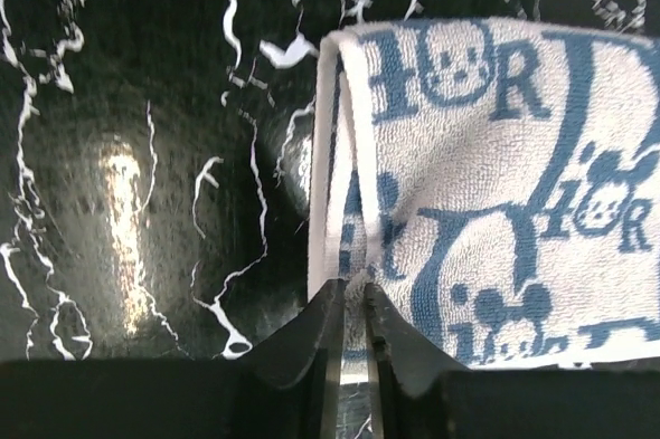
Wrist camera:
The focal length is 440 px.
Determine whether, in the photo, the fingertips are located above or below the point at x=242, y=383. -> above
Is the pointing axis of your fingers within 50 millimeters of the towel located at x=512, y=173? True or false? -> false
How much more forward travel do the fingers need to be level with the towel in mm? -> 31 millimeters
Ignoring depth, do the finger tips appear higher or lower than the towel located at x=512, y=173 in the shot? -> lower
